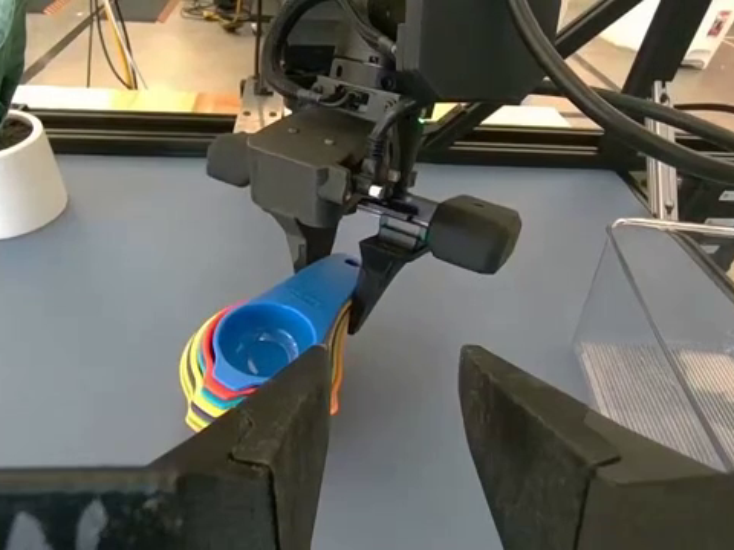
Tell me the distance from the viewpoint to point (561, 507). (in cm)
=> Point (561, 507) sits about 6.5 cm away.
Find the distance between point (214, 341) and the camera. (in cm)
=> 25.7 cm.
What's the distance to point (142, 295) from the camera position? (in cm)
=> Estimated at 36.6 cm.
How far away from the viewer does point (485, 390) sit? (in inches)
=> 3.5 in or so.
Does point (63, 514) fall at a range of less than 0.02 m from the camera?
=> No
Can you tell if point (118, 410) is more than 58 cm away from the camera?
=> No
